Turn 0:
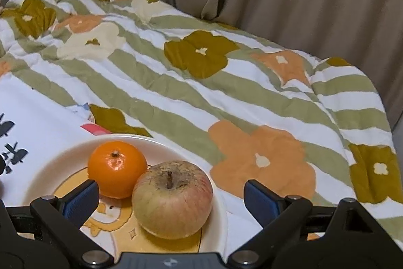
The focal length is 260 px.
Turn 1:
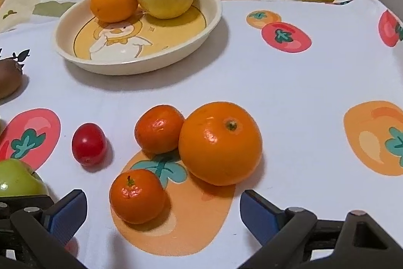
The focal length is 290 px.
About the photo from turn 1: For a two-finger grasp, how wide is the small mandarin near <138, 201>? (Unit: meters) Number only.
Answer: 0.036
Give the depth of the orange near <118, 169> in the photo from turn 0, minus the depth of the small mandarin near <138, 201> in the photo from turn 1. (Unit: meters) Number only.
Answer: 0.058
